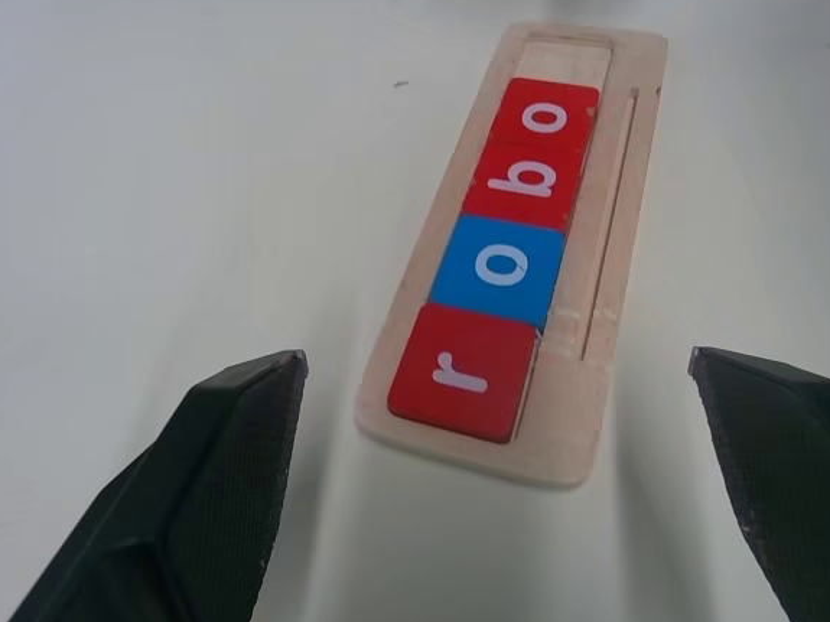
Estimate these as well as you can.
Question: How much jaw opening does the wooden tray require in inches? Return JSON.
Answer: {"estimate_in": 2.3}

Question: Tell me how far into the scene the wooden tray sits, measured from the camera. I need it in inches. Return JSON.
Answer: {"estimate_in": 5.1}

